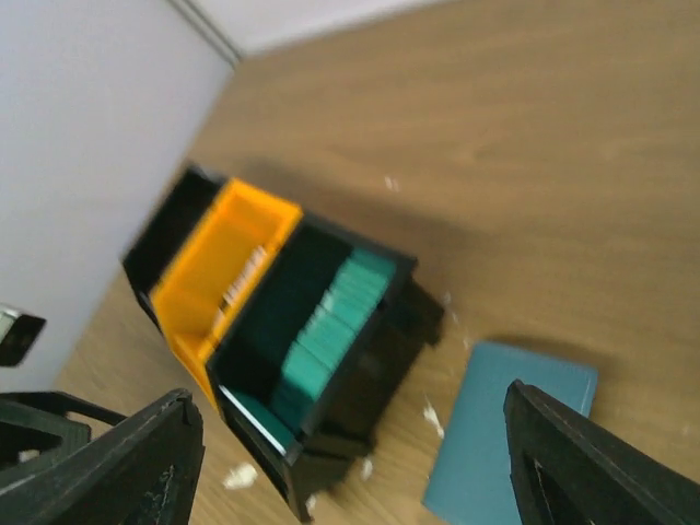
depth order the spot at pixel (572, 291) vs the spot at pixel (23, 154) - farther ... the spot at pixel (23, 154)
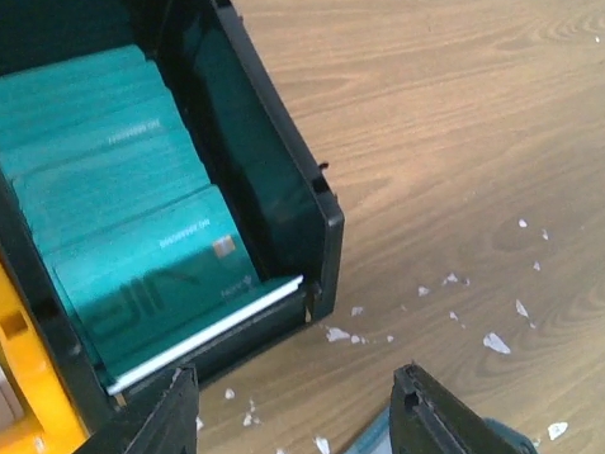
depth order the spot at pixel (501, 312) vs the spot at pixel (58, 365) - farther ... the spot at pixel (501, 312)
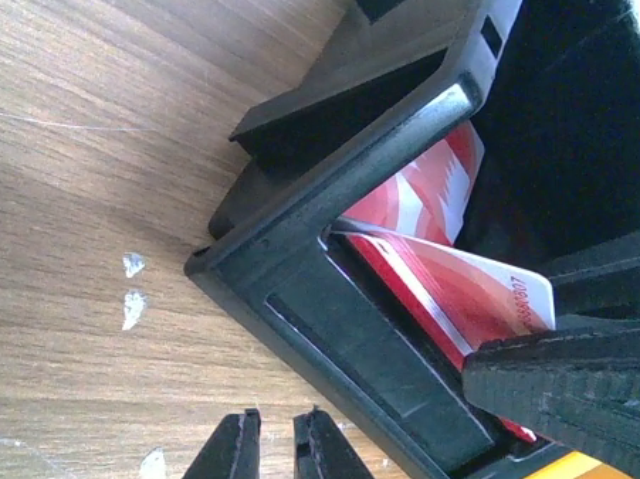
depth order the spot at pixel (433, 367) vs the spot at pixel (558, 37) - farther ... the spot at pixel (558, 37)
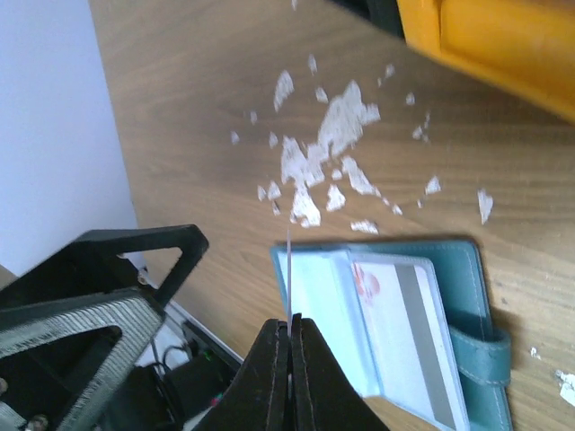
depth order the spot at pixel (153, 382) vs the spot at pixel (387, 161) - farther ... the spot at pixel (153, 382)
